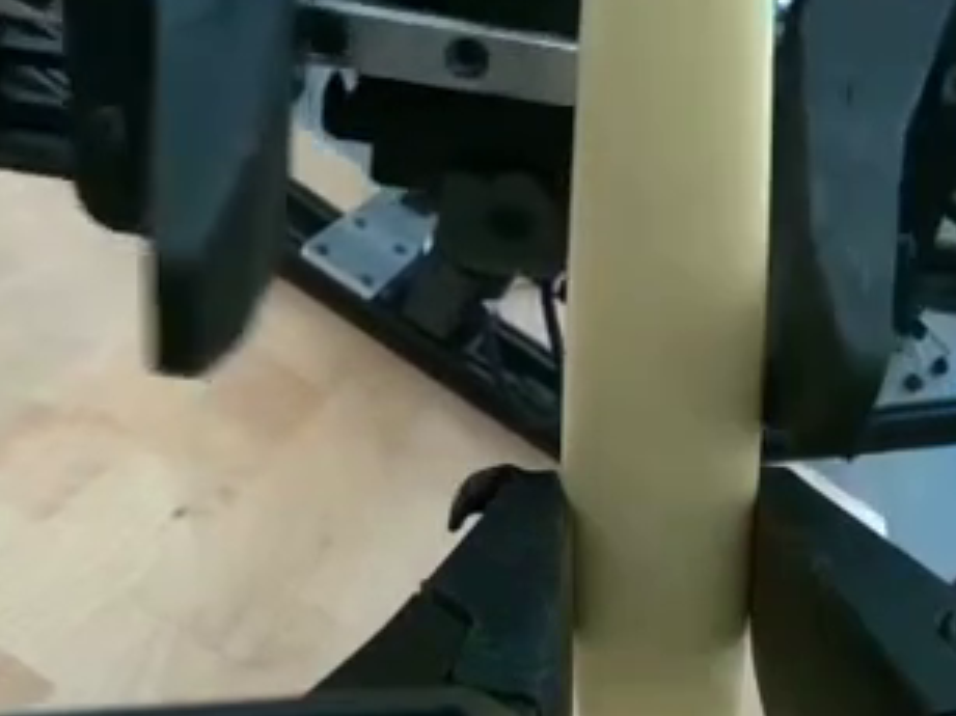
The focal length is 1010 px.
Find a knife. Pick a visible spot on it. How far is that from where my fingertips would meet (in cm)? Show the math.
Where the fingertips would meet: at (661, 504), depth: about 11.0 cm
Knife: at (674, 129), depth: about 9.5 cm
Forward = object depth - fingertip depth = 9.5 - 11.0 = -1.5 cm
Right of the fingertips: about 0.0 cm
Down from the fingertips: about -3.8 cm
Total distance = sqrt(forward^2 + right^2 + down^2) = sqrt((-1.5)^2 + 0.0^2 + (-3.8)^2) = 4.1 cm
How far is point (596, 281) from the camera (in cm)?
9.2
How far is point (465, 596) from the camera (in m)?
0.075
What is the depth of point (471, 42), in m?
0.147
